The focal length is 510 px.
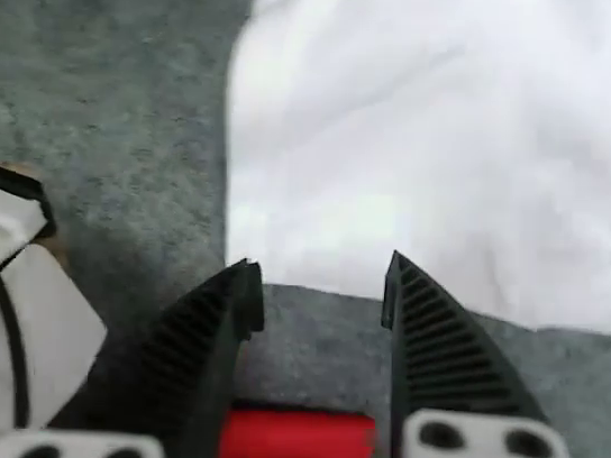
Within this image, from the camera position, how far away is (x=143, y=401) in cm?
8.7

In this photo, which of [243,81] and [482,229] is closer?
[243,81]

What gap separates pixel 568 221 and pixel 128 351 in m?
0.158

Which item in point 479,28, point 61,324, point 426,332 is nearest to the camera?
point 426,332

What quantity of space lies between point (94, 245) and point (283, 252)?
7.1 centimetres

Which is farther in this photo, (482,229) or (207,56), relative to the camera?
(482,229)

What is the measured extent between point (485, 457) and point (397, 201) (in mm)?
118

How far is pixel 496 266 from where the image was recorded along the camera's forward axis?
0.646 ft

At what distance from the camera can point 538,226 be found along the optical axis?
7.39 inches

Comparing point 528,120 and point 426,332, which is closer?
point 426,332

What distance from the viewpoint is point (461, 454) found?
7.5 cm

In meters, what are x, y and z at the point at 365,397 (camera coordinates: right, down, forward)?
(0.027, 0.075, 0.233)

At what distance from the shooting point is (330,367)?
0.736ft

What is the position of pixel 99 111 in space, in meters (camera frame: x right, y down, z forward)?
(-0.069, -0.039, 0.168)

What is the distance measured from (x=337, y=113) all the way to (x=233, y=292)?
7.7 cm

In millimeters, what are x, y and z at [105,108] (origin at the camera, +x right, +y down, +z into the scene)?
(-66, -40, 167)

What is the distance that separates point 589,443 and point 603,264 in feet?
0.336

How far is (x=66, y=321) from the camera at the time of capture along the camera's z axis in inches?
6.95

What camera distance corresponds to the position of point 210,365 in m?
0.098

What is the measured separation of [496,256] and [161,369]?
14.1cm

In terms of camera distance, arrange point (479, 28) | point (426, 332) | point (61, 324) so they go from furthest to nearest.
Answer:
point (61, 324), point (479, 28), point (426, 332)

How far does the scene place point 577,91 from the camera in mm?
163

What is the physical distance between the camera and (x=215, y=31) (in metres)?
0.155
